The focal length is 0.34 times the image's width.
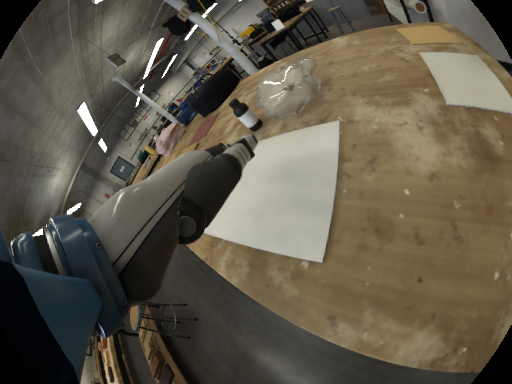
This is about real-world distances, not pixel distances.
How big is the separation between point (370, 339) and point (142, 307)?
3.721 meters

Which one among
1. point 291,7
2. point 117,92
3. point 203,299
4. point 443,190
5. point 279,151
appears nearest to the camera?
point 443,190

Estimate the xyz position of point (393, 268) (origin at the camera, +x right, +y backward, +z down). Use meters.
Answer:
(0.155, -0.139, 0.086)

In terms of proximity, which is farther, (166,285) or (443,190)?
(166,285)

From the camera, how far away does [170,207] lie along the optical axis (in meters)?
0.086

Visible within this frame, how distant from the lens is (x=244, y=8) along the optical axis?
14.665ft

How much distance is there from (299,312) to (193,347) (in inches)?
74.73

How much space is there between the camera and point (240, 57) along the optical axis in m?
2.579

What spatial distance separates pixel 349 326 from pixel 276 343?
1116mm

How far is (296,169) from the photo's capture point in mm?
307

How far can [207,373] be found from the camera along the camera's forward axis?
0.936 meters

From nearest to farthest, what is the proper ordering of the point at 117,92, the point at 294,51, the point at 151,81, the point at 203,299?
the point at 203,299 → the point at 294,51 → the point at 117,92 → the point at 151,81

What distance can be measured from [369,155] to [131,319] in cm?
203.0

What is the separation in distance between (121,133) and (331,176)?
36.947ft

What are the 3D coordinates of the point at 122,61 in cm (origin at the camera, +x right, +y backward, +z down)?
(-277.2, -209.4, -270.9)

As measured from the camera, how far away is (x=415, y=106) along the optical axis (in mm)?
186

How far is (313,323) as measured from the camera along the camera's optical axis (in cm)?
16.5

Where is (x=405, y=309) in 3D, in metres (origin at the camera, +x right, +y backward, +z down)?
(0.161, -0.105, 0.126)

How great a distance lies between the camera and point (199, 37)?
604.4 cm

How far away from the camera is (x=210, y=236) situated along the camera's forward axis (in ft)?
1.268

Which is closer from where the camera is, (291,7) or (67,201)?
(291,7)

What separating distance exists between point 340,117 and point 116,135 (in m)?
11.244

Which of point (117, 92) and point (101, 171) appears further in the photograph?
point (101, 171)
